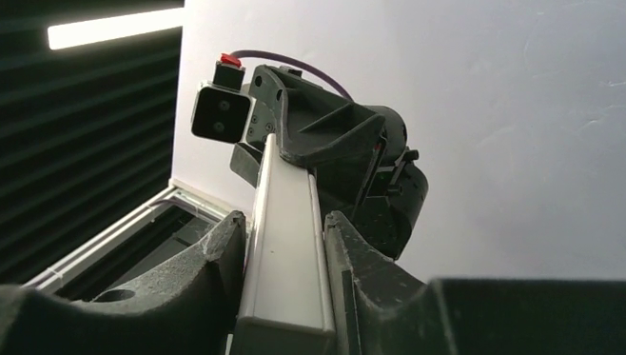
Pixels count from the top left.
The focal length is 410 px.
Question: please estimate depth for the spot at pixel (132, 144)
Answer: Roughly 289.0 cm.

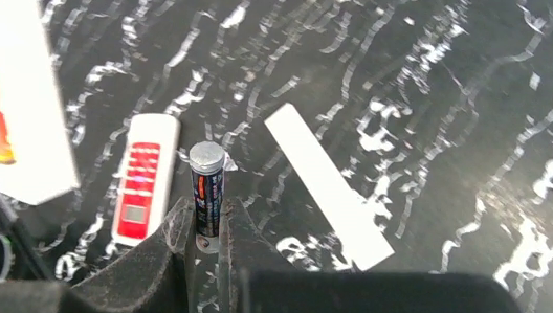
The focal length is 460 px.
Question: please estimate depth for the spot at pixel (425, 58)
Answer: Roughly 36.5 cm.

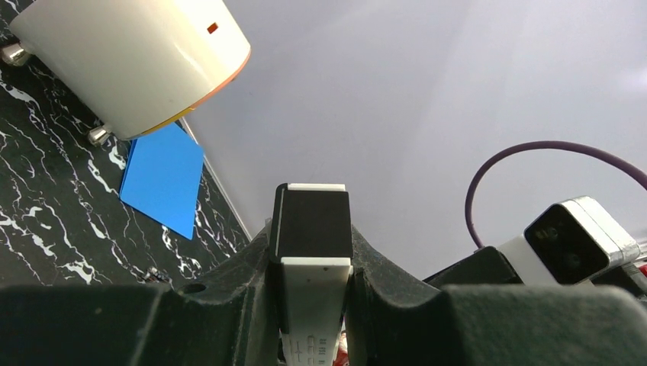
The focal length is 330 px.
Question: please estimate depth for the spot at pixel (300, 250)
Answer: Roughly 8.9 cm.

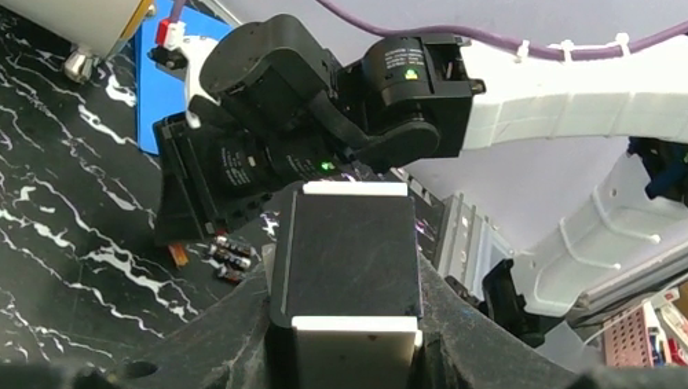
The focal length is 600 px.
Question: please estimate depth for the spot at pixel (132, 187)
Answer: Roughly 54.3 cm.

